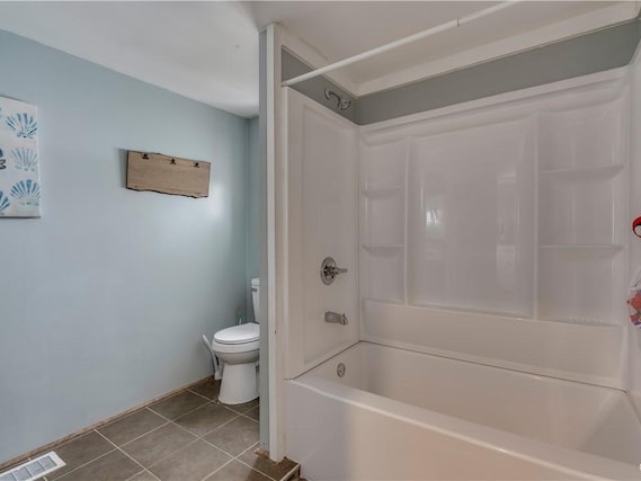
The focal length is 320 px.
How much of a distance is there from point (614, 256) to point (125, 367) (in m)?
2.92

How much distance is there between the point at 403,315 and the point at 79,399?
207 cm

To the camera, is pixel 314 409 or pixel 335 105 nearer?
pixel 314 409

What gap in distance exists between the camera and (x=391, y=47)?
1.27 m

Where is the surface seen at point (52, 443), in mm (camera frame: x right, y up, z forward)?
(-1524, -1154, 1845)

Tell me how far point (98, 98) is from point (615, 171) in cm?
290

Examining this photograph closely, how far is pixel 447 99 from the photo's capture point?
1.92 m

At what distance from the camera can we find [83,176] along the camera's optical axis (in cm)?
197

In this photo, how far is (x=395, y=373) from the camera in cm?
209

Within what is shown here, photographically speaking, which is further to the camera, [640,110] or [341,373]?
[341,373]

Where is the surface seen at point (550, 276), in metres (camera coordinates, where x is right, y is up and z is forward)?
(1.22, -0.19, 1.68)

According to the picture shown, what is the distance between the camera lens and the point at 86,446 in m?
1.84

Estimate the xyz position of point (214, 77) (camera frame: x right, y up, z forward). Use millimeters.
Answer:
(-718, 1111, 2191)

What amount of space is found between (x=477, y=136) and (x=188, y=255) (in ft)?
7.25

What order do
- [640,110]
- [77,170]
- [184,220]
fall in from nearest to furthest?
[640,110] < [77,170] < [184,220]

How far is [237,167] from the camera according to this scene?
293 centimetres

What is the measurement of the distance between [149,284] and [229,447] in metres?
1.22

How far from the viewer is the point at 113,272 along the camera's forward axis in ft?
6.94

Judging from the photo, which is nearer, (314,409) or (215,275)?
(314,409)

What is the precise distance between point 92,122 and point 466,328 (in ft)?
8.53

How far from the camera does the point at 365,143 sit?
2.27 m

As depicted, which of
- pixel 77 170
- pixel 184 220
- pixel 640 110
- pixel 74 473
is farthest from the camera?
pixel 184 220

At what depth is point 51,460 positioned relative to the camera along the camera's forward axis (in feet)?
5.68
